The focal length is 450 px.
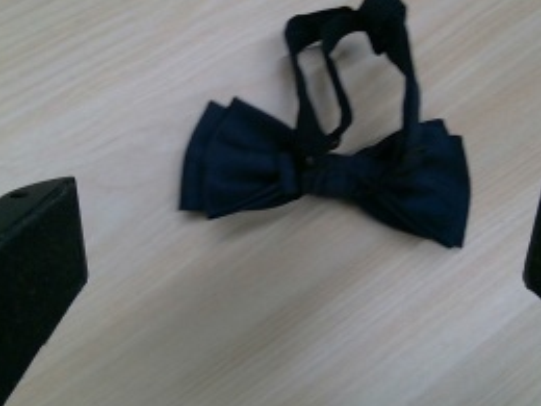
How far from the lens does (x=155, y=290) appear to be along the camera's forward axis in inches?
6.98

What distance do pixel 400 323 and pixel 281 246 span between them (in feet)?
0.18

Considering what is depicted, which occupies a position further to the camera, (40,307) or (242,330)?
(242,330)

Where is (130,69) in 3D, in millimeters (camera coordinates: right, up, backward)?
(-61, 58, -195)

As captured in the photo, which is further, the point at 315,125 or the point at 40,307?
the point at 315,125

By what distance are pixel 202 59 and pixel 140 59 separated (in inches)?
1.06

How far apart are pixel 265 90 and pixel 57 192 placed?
0.417 feet

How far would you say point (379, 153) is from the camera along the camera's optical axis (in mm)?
177

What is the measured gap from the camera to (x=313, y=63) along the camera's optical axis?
20.0 centimetres

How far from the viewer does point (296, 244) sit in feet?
0.60

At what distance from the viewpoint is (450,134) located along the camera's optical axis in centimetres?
19.2

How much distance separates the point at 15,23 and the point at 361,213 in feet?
0.56

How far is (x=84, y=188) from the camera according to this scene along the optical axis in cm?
18.3

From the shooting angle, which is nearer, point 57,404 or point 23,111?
point 57,404

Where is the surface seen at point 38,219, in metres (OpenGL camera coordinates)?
(-0.039, -0.003, -0.077)

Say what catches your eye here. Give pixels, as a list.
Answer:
- black bow tie (323, 165)

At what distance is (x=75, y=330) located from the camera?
0.17 m

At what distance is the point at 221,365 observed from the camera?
6.82 inches
